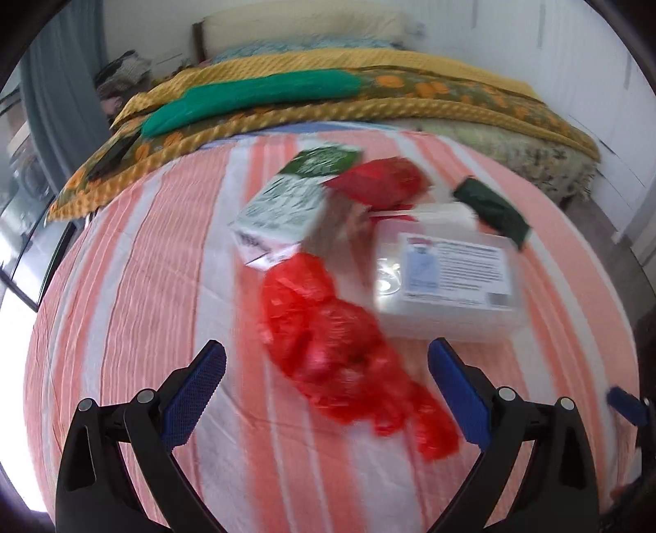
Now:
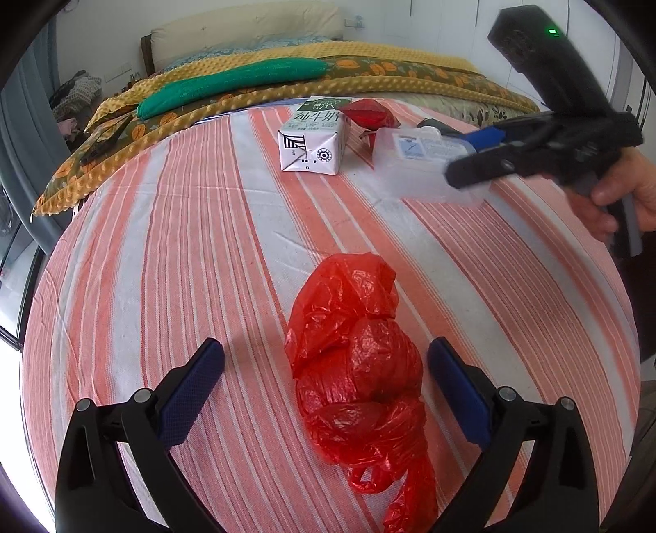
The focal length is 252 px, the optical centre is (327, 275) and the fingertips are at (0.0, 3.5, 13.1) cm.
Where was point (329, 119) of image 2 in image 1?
[304, 205]
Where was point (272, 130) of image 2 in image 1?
[266, 176]
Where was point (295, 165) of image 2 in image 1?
[258, 261]
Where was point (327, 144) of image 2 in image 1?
[288, 254]
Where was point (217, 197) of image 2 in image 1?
[173, 290]
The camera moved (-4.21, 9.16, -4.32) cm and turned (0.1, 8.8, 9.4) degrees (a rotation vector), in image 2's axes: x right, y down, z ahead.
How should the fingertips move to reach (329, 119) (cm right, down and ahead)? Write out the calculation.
Same point in image 1: (304, 205)
Lens distortion: too large to triangulate
Estimated depth: about 17.9 cm
Right of the camera: about 0.1 cm
Down from the camera: about -12.8 cm
Offset = (right, down, depth) - fingertips = (0.1, -12.8, 17.9) - (0.0, 3.5, 13.1) = (0.1, -16.3, 4.8) cm
Between the fingers? no
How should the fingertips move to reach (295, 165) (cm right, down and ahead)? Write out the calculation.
Same point in image 1: (258, 261)
Lens distortion: too large to triangulate
Estimated depth: about 19.1 cm
Right of the camera: about -2.6 cm
Down from the camera: about -9.0 cm
Offset = (right, down, depth) - fingertips = (-2.6, -9.0, 19.1) - (0.0, 3.5, 13.1) = (-2.6, -12.5, 6.0) cm
Between the fingers? no
